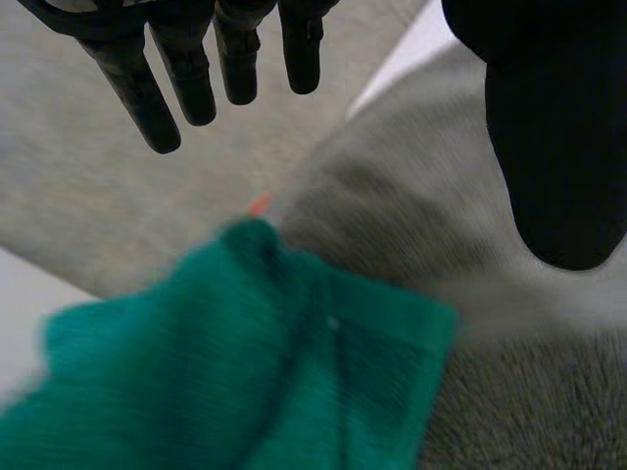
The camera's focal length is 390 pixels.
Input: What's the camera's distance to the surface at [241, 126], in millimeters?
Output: About 509 millimeters
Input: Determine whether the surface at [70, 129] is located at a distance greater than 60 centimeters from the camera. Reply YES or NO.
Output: NO
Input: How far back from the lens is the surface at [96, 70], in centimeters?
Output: About 43.9 centimeters
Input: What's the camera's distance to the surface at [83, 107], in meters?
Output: About 0.442 meters
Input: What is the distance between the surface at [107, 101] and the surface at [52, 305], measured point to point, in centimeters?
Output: About 24.0 centimeters
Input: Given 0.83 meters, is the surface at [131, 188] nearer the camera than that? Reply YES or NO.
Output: YES
